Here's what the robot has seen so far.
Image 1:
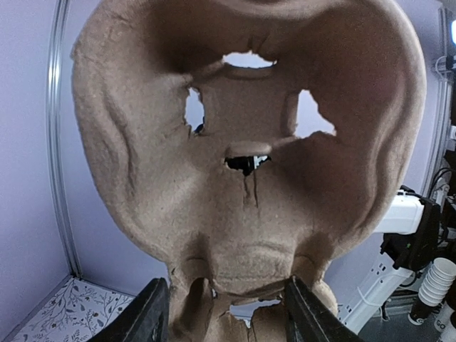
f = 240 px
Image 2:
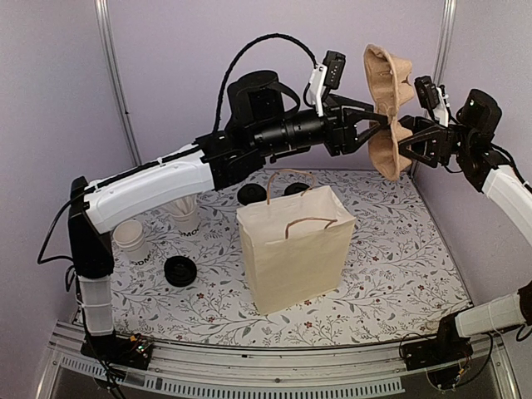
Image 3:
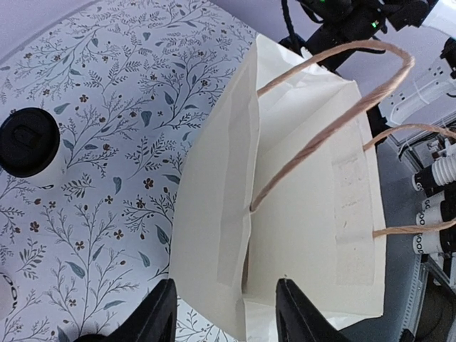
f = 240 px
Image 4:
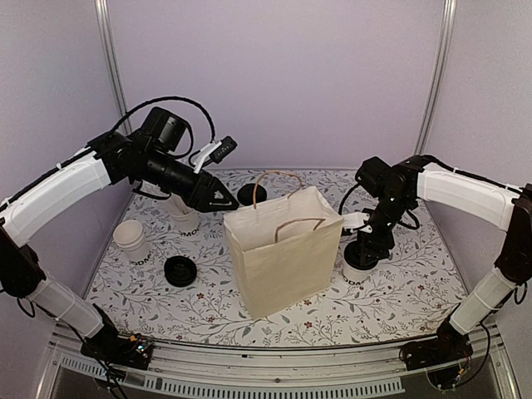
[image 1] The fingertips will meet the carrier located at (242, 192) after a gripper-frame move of 0.6 centimeters to the right, 3.7 centimeters up and 1.9 centimeters forward.
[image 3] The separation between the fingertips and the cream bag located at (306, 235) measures 16.0 centimeters.
